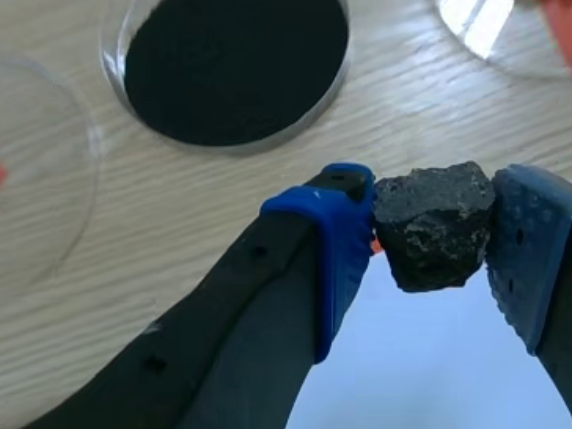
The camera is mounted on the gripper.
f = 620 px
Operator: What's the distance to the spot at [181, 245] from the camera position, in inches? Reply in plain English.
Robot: About 8.6 inches from the camera.
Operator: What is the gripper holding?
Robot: A dark grey rock-like chunk
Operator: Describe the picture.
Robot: A gripper with blue-padded fingers holds a rough dark lump above a light wood-grain table with clear round dishes, one of them filled with something black, and a white sheet-like area below.
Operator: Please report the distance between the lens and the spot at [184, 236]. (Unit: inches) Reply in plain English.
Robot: Close to 8.7 inches.
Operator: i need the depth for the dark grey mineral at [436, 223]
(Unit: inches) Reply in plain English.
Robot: 4.9 inches or so.
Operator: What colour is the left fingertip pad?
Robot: Blue
